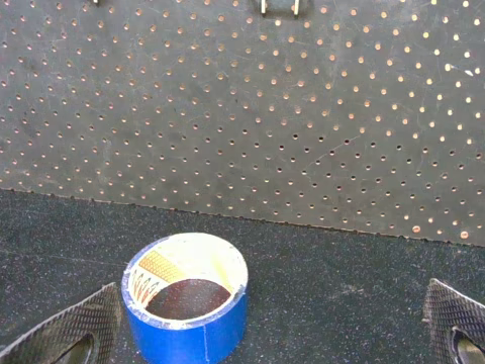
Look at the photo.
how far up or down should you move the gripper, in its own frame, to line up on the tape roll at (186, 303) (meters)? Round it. Down: 0.15m.
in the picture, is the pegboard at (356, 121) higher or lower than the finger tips Higher.
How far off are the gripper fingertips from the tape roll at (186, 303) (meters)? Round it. ~0.20m.
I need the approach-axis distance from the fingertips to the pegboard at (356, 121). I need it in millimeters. ~239mm.
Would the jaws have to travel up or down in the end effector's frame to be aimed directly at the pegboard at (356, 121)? Down.
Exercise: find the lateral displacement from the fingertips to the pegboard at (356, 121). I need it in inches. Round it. Right: 3in.
